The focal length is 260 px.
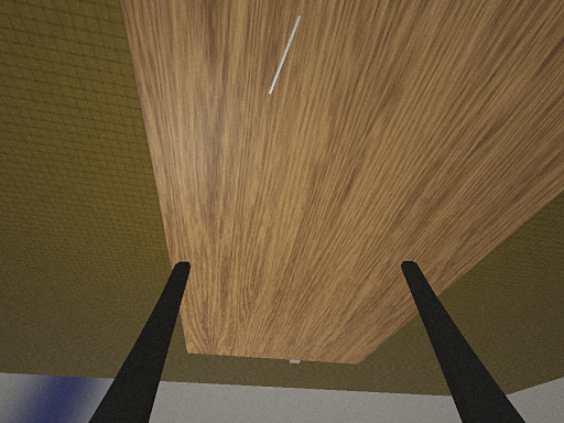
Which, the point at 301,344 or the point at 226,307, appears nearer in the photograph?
the point at 226,307

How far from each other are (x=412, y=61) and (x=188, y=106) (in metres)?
0.243

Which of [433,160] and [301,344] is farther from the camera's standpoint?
[301,344]

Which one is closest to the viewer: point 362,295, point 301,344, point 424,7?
point 424,7

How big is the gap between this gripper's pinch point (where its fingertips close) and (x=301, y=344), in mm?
756

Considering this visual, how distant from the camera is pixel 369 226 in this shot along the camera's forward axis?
42.6 centimetres

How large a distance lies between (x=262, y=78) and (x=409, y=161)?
214 millimetres

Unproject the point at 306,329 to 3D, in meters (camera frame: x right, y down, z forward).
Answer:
(0.068, 0.325, 0.706)

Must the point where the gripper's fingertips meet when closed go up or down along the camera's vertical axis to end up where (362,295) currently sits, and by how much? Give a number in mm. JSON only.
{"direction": "down", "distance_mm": 165}

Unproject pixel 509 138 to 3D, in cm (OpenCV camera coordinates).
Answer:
(28.1, -9.1, 31.8)

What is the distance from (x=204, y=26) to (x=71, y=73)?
1057 mm

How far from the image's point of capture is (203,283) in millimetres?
547

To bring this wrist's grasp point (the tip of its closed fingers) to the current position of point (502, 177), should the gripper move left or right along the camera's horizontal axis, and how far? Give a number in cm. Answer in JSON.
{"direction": "right", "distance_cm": 30.1}

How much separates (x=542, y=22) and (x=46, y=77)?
4.505 feet

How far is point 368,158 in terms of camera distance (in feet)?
1.109

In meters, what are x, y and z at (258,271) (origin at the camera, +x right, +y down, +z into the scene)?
(-0.047, 0.120, 0.516)

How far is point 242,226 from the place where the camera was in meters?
0.427

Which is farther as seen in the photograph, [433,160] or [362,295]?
[362,295]

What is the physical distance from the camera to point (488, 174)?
0.355 meters

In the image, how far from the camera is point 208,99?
288mm

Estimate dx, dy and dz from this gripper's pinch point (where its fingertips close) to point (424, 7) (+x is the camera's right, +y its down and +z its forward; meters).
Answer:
(0.121, -0.209, 0.109)

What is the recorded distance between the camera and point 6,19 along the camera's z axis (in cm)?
84.2

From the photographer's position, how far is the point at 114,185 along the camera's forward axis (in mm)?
1306

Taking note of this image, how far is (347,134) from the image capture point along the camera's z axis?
31.6 centimetres

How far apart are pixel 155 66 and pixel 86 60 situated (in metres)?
0.955

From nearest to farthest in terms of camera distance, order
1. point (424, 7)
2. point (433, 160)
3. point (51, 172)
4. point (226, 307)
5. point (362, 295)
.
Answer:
point (424, 7) < point (433, 160) < point (362, 295) < point (226, 307) < point (51, 172)

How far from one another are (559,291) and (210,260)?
9.120 feet
